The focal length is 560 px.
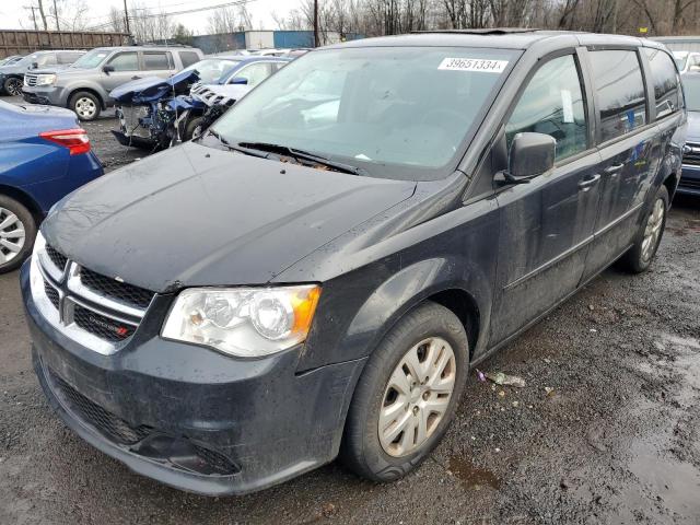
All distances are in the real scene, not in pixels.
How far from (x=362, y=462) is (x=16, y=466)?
1575 mm

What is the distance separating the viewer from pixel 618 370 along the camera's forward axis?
3443 millimetres

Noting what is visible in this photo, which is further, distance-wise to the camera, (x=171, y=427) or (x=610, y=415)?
(x=610, y=415)

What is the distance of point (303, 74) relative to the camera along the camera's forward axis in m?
3.54

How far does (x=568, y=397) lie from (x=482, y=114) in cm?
166

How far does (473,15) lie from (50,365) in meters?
42.7

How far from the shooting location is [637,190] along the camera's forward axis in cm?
405

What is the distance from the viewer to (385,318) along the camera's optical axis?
82.0 inches

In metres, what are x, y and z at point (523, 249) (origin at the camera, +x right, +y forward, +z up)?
(0.87, 2.82, 0.06)

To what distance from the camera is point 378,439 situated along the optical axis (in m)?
2.27

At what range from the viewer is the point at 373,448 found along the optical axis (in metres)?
2.25

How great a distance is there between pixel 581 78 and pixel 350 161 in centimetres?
158

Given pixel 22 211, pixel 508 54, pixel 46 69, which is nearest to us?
pixel 508 54

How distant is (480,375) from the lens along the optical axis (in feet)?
10.9

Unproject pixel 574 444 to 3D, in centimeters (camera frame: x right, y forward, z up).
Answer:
(110, 276, -89)

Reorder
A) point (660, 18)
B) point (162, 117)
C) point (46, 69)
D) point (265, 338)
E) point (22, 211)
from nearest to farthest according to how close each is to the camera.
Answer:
point (265, 338) → point (22, 211) → point (162, 117) → point (46, 69) → point (660, 18)

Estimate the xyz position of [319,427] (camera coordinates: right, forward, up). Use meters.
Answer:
(-0.11, 2.02, -0.59)

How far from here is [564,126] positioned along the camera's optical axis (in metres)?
3.13

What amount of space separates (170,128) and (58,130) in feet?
14.3

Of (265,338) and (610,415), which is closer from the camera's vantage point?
(265,338)

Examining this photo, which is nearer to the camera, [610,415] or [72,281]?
[72,281]

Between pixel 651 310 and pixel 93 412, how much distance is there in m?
3.89

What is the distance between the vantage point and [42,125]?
4668mm
